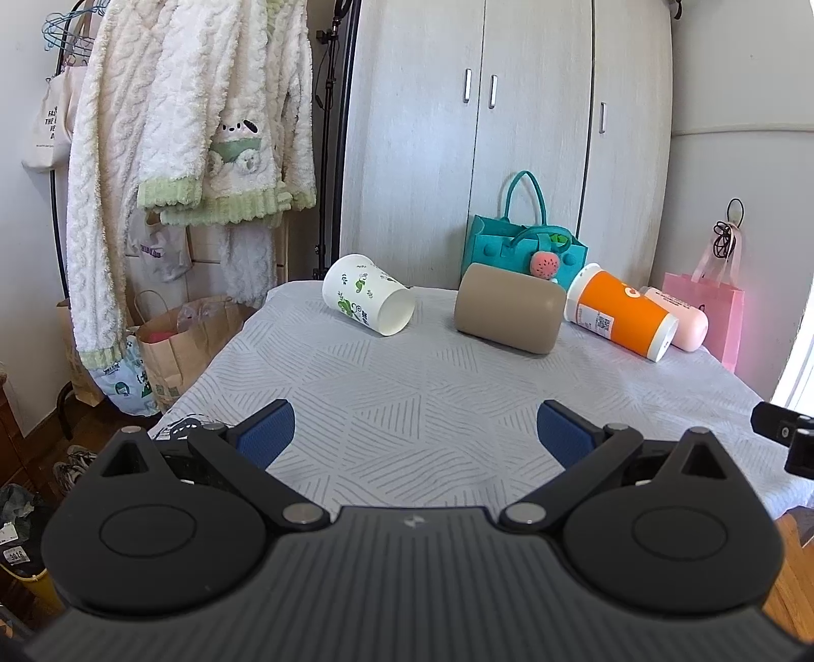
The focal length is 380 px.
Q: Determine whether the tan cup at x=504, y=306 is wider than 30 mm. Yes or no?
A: Yes.
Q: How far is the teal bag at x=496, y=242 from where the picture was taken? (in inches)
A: Roughly 33.2 in from the viewpoint.
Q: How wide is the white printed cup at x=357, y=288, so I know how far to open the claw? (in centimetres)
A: It measures about 5.7 cm.
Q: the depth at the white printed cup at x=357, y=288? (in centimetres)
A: The camera is 37.9 cm from the white printed cup at x=357, y=288.
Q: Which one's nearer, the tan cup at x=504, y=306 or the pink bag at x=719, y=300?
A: The tan cup is closer to the camera.
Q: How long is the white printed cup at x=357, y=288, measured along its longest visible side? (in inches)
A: I'd say 3.9 in.
